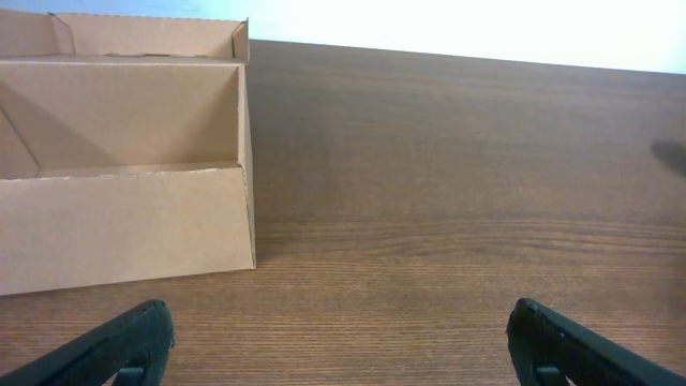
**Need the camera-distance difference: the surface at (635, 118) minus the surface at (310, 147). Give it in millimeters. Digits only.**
134

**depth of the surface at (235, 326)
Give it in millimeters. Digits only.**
235

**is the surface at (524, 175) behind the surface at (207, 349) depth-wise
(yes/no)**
Yes.

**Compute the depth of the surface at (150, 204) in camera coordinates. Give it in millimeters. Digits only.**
198

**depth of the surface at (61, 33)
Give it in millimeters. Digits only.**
356

